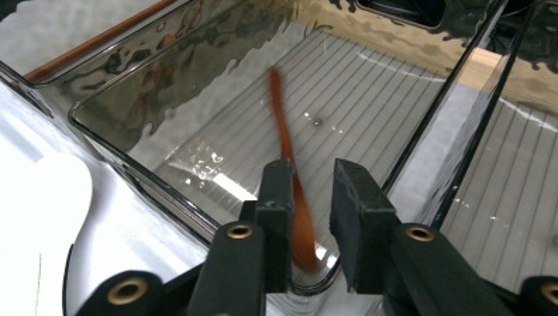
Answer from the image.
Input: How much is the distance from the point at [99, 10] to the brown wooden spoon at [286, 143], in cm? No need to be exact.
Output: 25
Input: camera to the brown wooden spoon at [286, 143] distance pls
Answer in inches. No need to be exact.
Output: 9
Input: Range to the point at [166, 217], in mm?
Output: 192
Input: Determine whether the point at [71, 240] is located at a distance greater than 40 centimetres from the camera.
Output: No.
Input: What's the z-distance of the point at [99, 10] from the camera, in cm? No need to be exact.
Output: 32
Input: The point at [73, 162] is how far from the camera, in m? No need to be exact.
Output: 0.21
